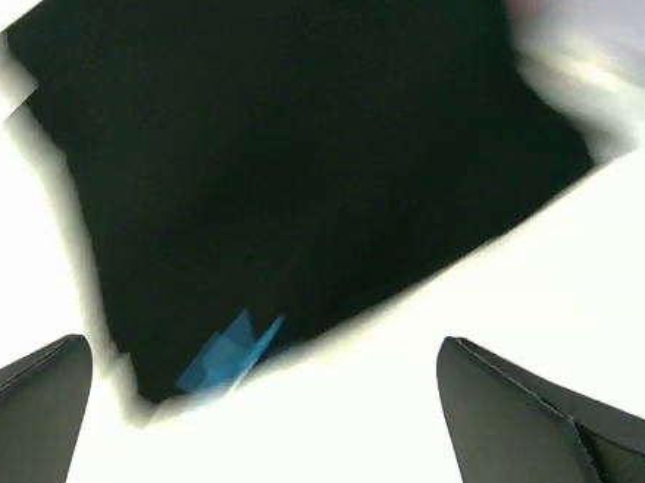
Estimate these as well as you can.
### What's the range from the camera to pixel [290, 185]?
32.6 cm

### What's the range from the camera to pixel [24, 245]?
35.2 cm

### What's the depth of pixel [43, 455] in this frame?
11.2 cm

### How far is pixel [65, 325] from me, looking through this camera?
33.3 cm

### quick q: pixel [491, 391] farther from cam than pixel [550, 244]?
No

